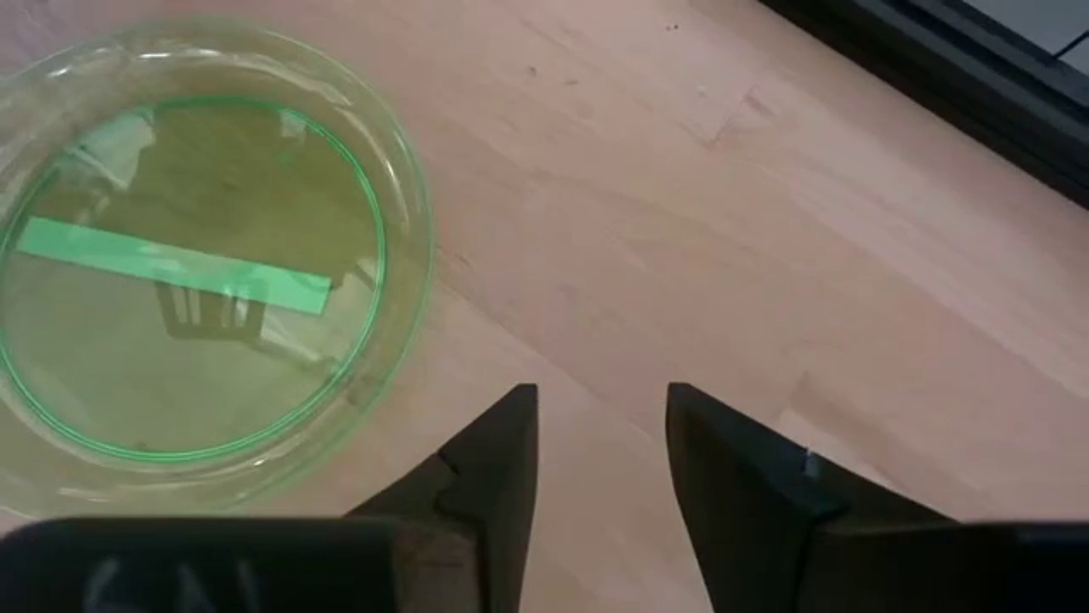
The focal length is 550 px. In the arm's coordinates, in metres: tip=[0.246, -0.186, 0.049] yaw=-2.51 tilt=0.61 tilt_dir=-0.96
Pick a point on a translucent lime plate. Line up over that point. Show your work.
Translucent lime plate: pixel (188, 271)
Spot straight below the gripper: (577, 419)
Gap right in the picture ≈ -0.126 m
Gap up in the picture ≈ 0.045 m
Picture right, in the arm's axes = (cos(yaw), sin(yaw)) = (cos(-2.51), sin(-2.51)) = (-0.807, -0.590)
Picture up, in the arm's axes = (-sin(yaw), cos(yaw)) = (0.590, -0.807)
Move = gap right × picture right + gap up × picture up = -0.126 × (-0.807, -0.590) + 0.045 × (0.590, -0.807) = (0.128, 0.038) m
New position = tip + move = (0.246, -0.186) + (0.128, 0.038) = (0.374, -0.148) m
Distance to move = √(0.128² + 0.038²) = 0.134 m
Lined up to begin with (within 0.02 m)? 0.134 ≥ 0.02, so no
